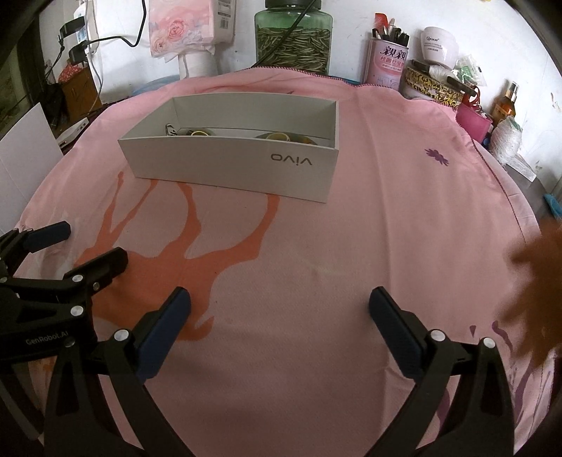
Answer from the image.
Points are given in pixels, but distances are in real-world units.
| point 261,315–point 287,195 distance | 3 in |
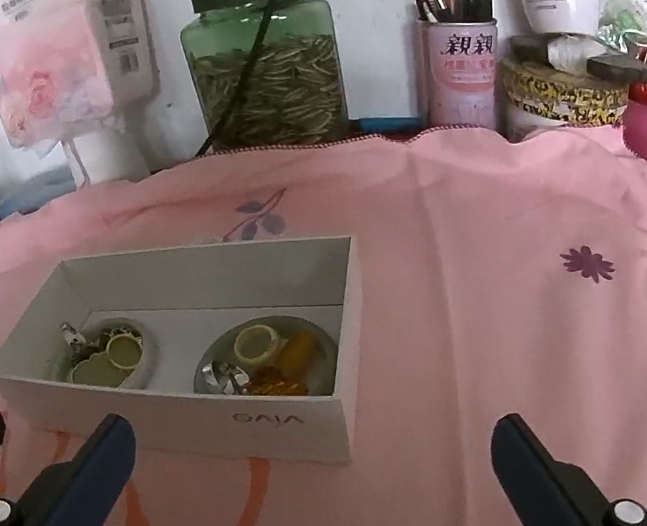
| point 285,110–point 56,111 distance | 7 in |
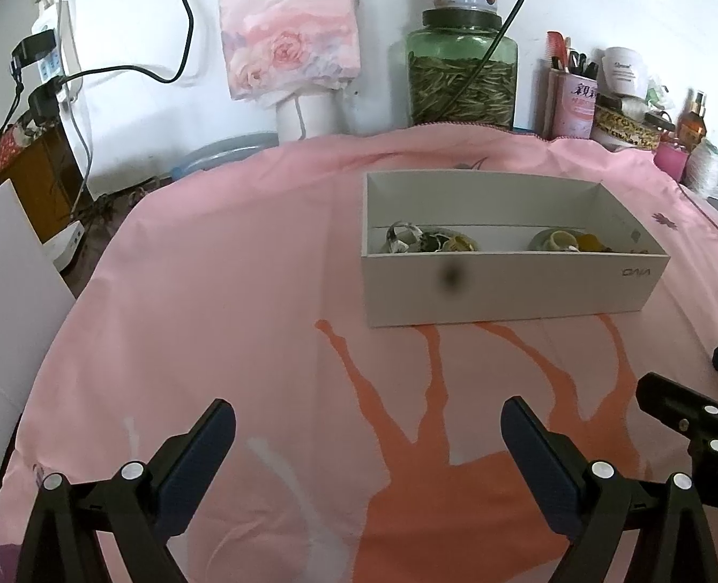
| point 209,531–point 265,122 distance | 17 in |
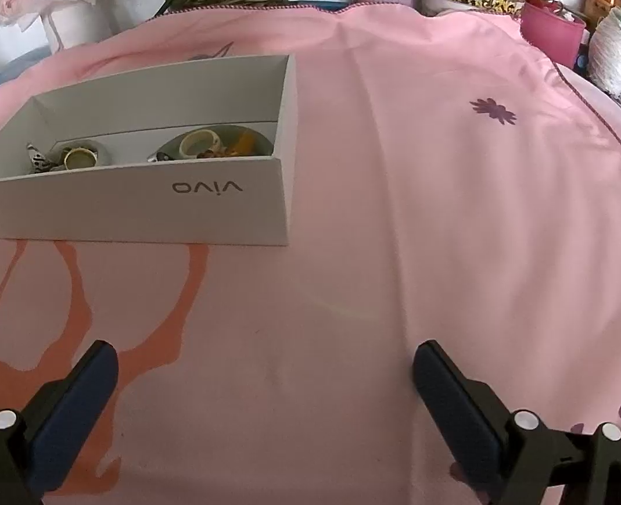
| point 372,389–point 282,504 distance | 2 in |
